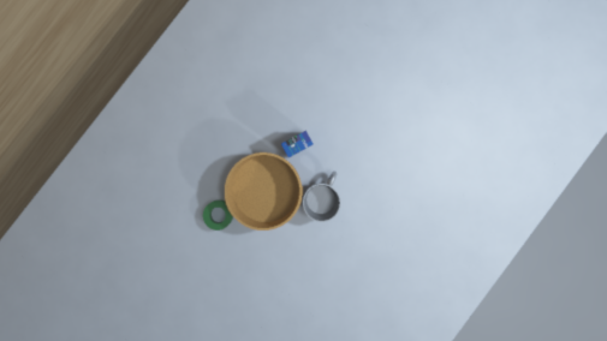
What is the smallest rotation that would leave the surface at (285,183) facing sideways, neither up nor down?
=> approx. 90 degrees
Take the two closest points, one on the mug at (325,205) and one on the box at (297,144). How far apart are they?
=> approx. 6.5 cm
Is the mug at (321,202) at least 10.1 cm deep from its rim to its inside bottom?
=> no
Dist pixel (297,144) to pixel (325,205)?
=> approx. 15.1 cm
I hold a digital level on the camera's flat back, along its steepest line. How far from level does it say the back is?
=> approx. 3 degrees
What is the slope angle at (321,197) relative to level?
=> approx. 0 degrees
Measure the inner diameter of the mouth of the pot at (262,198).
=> approx. 13.7 cm
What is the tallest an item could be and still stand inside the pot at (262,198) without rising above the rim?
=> approx. 5.6 cm
